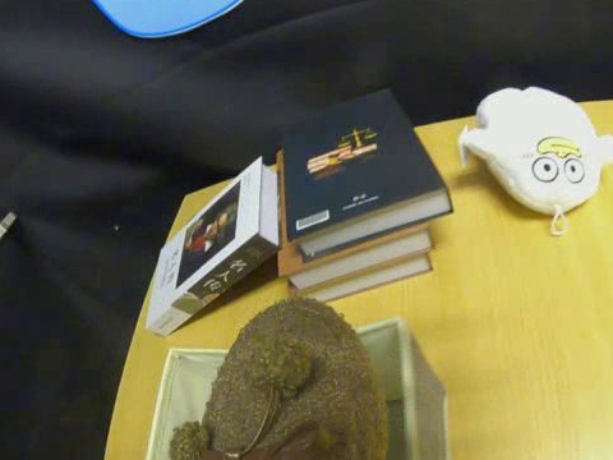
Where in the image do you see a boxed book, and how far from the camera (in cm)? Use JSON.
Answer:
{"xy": [215, 247], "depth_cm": 53.0}

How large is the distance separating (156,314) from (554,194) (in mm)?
551

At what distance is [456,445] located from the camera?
1.015ft

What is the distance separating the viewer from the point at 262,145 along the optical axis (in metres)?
0.82

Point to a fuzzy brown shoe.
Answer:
(281, 432)

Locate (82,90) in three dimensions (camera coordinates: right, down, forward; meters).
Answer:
(-0.440, -0.338, 0.702)

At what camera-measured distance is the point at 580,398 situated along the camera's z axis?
28.5 centimetres

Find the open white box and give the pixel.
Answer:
(423, 400)

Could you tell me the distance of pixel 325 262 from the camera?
17.56 inches

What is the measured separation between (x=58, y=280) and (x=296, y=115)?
703mm

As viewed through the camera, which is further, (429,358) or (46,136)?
(46,136)

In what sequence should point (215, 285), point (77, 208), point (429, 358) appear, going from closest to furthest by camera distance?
1. point (429, 358)
2. point (215, 285)
3. point (77, 208)

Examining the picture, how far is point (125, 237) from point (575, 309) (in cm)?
96.3

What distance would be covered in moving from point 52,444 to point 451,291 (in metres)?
0.90

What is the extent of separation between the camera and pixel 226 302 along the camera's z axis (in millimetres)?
590

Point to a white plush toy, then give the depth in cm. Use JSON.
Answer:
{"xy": [540, 151], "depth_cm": 40.8}

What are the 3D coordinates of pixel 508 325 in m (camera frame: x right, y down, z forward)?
(0.202, 0.103, 0.375)

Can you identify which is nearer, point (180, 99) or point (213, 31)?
point (213, 31)

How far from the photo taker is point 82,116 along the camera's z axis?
74.5 centimetres

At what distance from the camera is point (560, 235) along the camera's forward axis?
42.0cm

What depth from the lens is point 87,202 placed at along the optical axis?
90.0 centimetres
